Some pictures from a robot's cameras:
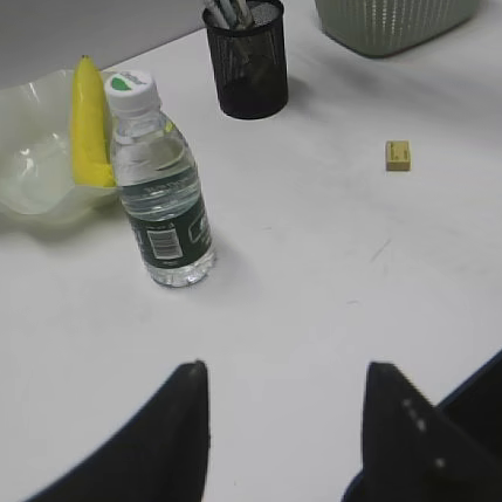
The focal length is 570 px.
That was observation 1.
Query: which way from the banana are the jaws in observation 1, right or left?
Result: Right
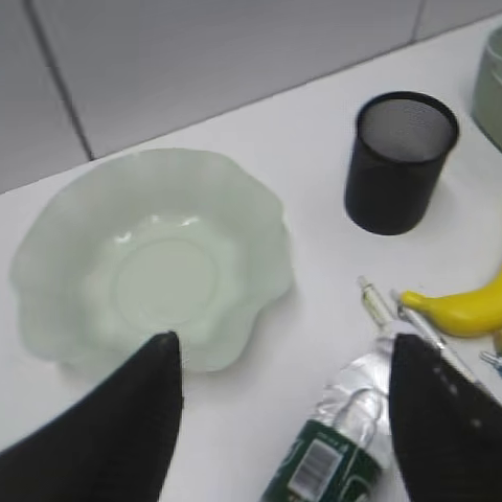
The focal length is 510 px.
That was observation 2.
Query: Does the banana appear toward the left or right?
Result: Right
